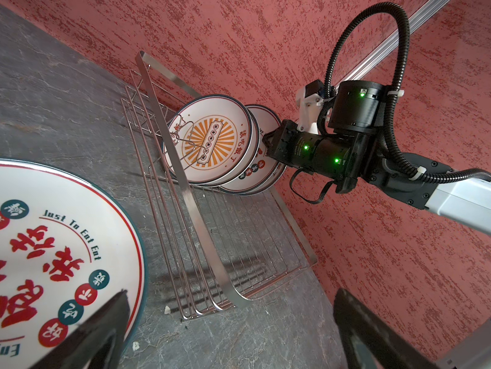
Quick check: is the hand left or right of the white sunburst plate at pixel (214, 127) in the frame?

right

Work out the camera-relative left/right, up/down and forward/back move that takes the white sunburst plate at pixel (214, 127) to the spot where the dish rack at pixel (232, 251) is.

36 mm to the right, 230 mm down and 16 mm forward

